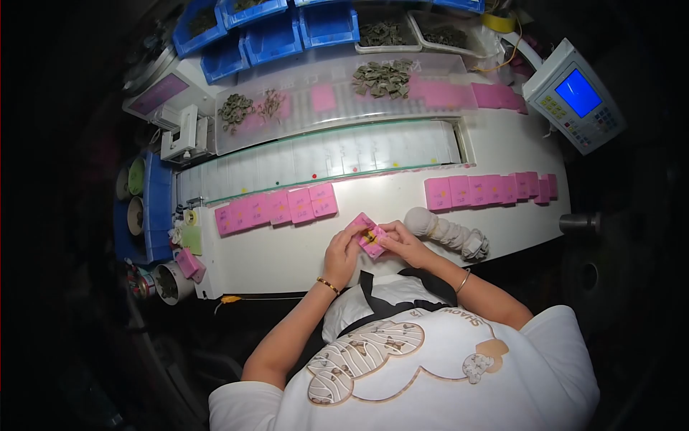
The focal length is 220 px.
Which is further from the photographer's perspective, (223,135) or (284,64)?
(284,64)

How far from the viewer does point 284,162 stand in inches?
20.29

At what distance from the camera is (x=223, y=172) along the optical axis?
528mm

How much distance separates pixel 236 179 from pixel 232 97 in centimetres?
21.4

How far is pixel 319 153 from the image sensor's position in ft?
1.673

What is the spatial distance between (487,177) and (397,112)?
283 mm

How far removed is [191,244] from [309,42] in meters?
0.584

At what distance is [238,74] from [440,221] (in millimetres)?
721

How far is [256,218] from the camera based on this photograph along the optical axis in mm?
497

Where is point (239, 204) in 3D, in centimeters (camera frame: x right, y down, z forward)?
(-26.5, -2.7, 49.6)

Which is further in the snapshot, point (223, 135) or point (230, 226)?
point (230, 226)

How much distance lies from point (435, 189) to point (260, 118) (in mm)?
421

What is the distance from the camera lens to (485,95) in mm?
474

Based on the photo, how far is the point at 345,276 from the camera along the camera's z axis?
41.6 cm

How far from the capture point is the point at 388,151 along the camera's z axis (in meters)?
0.503

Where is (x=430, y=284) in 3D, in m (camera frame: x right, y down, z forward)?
(0.155, 0.128, 0.378)

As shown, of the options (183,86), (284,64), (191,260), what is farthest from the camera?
(284,64)

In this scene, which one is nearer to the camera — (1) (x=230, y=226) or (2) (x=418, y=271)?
(2) (x=418, y=271)

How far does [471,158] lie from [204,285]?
0.822m

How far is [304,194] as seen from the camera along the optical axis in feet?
1.598

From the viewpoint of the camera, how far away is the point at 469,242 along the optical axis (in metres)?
0.447

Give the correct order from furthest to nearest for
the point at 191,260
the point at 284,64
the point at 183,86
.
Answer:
1. the point at 284,64
2. the point at 191,260
3. the point at 183,86

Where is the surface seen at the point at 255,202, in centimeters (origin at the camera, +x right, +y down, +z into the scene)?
(-21.9, -3.2, 49.6)
